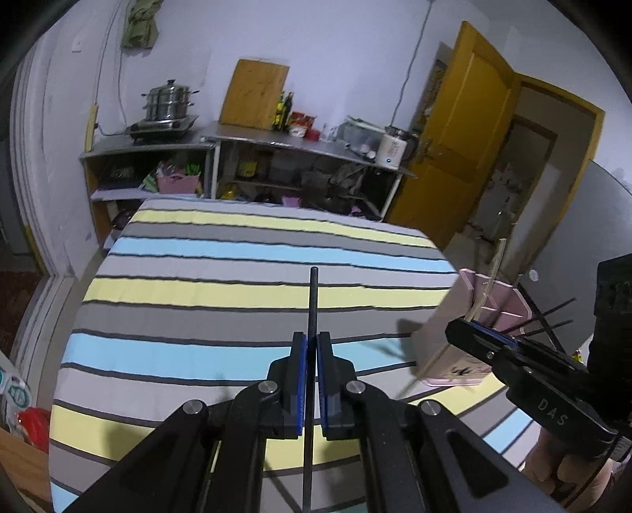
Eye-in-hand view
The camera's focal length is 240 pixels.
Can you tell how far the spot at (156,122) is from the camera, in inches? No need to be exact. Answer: 31 in.
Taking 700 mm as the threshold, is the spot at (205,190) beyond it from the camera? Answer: Yep.
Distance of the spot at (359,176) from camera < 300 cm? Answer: Yep.
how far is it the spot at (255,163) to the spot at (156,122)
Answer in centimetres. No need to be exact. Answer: 67 cm.
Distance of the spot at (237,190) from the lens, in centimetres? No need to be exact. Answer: 146 cm.
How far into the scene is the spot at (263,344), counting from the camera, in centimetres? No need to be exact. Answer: 28 cm.
